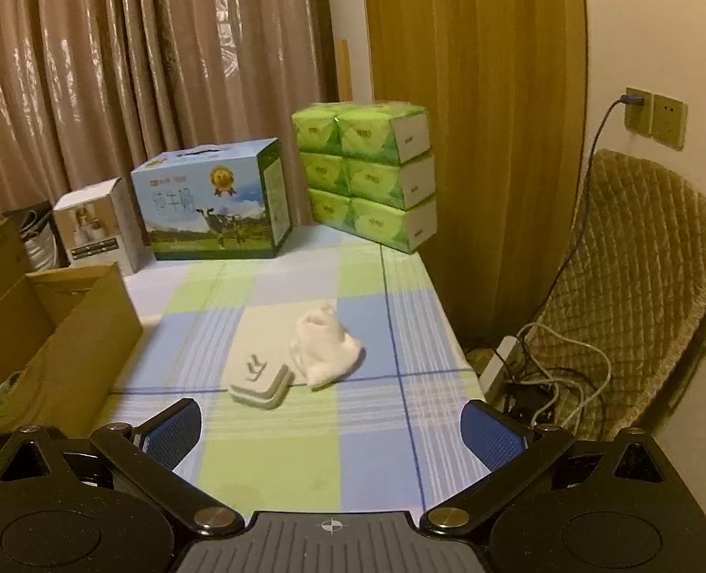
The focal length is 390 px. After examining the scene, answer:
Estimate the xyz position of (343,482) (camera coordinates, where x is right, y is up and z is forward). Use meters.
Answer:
(-0.007, -0.189, 0.352)

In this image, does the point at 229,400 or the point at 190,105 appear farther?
the point at 190,105

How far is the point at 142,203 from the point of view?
0.703 meters

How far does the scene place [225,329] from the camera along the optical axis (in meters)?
0.569

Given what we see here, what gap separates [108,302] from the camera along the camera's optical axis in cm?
48.0

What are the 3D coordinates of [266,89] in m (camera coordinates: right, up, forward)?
(-0.334, 0.790, 1.427)

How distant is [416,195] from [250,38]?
1135 millimetres

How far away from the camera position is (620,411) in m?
0.621

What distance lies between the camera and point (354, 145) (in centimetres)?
66.6

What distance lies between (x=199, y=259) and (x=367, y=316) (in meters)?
0.390

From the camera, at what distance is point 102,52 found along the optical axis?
1.188m

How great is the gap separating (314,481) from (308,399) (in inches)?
4.43

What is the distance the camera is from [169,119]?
139.5 cm

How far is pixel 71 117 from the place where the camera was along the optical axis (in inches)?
50.92

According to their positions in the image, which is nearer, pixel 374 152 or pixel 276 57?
pixel 374 152

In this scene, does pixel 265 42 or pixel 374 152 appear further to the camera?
pixel 265 42

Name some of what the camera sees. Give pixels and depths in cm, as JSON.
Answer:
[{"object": "cloth", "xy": [326, 348], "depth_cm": 47.7}, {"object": "case", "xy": [259, 379], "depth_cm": 44.2}]

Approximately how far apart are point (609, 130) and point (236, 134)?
130.6 cm
